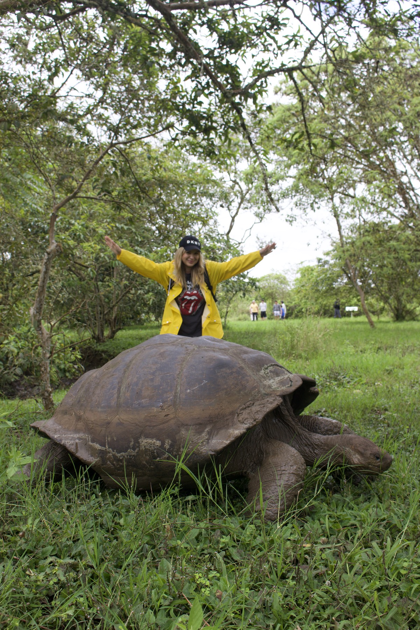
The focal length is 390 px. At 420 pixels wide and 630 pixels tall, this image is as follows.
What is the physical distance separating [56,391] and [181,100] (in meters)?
4.31

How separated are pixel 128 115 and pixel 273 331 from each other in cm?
681

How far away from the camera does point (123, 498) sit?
2203 millimetres

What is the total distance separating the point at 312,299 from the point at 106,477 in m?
14.6

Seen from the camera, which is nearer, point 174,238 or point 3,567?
point 3,567

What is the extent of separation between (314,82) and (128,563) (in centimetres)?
591

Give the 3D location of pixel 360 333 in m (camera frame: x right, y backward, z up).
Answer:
(4.05, -10.49, -0.50)

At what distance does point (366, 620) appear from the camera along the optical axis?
55.8 inches

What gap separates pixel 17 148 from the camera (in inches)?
179

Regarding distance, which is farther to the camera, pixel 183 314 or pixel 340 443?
pixel 183 314

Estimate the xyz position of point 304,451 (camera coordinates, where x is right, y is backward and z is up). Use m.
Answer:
(0.59, -2.44, -0.85)

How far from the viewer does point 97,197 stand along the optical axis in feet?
14.7

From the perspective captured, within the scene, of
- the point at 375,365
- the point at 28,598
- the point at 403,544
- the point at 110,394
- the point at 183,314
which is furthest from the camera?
the point at 375,365

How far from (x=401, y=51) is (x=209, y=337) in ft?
31.4

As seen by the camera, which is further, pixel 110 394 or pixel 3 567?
pixel 110 394

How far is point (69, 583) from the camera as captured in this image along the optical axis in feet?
5.07

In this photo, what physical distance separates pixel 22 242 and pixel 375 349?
6.38m

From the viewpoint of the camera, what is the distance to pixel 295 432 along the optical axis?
2.50 metres

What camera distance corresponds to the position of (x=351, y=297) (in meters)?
16.2

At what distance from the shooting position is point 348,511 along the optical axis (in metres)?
2.06

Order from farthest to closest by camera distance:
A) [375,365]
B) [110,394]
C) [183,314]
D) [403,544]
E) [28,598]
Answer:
[375,365]
[183,314]
[110,394]
[403,544]
[28,598]

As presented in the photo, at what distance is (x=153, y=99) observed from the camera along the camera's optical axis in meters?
4.79

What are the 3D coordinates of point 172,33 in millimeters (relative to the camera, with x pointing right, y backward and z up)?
(-390, -4082, 2947)
